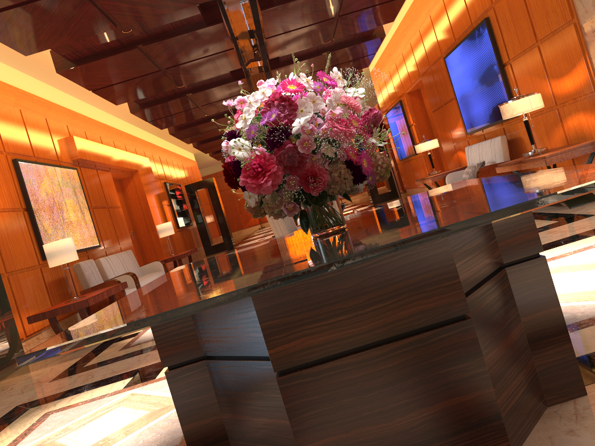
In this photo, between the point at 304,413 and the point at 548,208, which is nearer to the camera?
the point at 304,413

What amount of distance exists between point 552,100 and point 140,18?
16.1 feet

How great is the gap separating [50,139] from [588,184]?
880cm

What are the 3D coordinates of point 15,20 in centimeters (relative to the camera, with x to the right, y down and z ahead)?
(-263, -171, 481)

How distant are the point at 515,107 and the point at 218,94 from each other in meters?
5.79

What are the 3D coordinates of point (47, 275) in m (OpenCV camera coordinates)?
(-3.44, 1.01, 7.08)

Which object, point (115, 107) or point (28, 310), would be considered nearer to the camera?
point (28, 310)

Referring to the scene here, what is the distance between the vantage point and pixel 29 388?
456cm

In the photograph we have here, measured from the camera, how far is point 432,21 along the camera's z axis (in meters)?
9.43

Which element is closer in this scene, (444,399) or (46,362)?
(444,399)

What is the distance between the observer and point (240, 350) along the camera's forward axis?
61.0 inches

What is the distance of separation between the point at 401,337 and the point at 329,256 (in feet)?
0.96

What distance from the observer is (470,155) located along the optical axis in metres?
8.67

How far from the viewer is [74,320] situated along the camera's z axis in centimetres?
754

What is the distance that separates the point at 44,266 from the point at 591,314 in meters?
6.80

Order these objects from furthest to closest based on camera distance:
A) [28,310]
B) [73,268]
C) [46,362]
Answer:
1. [73,268]
2. [28,310]
3. [46,362]

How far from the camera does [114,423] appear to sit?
9.47 ft

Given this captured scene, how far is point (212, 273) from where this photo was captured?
1.73m

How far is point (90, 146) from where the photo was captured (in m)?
9.80

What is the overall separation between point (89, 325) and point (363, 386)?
2.37 ft

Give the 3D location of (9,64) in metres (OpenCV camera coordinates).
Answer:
(-4.42, -2.11, 7.88)

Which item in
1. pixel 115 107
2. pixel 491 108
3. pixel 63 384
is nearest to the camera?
pixel 63 384

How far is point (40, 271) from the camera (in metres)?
6.99
